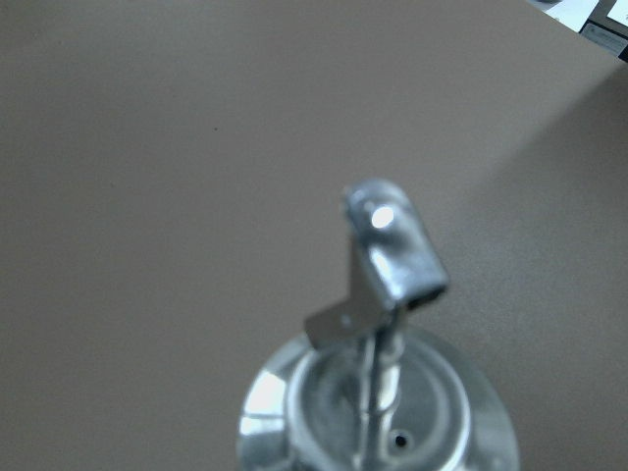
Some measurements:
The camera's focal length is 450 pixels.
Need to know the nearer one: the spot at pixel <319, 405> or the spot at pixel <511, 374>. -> The spot at pixel <319, 405>.
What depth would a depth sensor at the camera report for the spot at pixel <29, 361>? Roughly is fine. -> Around 0.30 meters.
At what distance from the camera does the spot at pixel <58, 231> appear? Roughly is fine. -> Around 0.34 meters.
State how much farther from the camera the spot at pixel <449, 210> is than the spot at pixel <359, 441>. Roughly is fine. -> Around 0.17 meters.
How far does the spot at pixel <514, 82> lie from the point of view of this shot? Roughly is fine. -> Around 0.42 meters.
